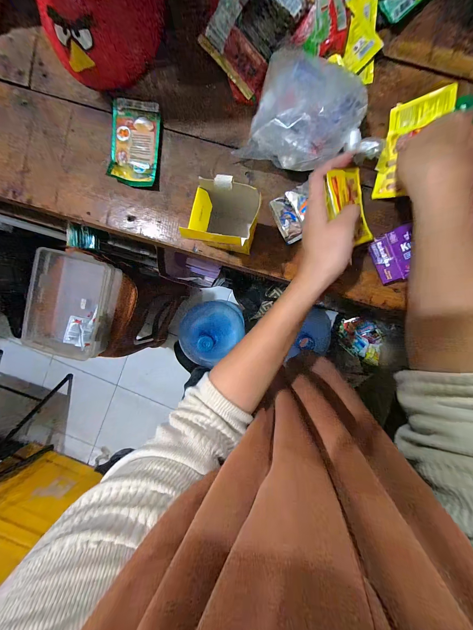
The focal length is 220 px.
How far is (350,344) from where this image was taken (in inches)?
42.00

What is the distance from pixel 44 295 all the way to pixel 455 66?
3.042 ft

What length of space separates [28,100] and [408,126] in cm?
47.9

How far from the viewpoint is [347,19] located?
252 millimetres

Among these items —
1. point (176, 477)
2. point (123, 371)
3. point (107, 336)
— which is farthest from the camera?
point (123, 371)

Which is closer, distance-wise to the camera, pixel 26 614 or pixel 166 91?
pixel 26 614

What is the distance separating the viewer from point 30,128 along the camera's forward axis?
0.30m

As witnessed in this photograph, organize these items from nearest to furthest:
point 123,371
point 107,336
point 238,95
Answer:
point 238,95
point 107,336
point 123,371

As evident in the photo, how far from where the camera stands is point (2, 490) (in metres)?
1.08

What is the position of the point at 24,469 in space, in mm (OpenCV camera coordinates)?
(-1111, 812, 1175)

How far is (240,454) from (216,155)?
0.36 m

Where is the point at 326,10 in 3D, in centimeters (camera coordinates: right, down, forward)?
(9.6, -32.6, 24.0)

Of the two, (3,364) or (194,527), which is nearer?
(194,527)

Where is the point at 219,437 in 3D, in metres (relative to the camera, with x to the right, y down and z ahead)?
(-0.020, 0.141, 0.259)

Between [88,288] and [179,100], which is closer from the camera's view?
[179,100]

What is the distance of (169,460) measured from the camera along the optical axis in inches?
8.54

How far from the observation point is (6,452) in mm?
1172

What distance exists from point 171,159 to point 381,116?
27.0cm

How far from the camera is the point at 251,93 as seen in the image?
0.919 feet

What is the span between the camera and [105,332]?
65.3 cm

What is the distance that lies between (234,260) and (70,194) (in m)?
0.24

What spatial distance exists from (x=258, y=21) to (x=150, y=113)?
0.504 feet

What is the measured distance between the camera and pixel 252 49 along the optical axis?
0.26 m
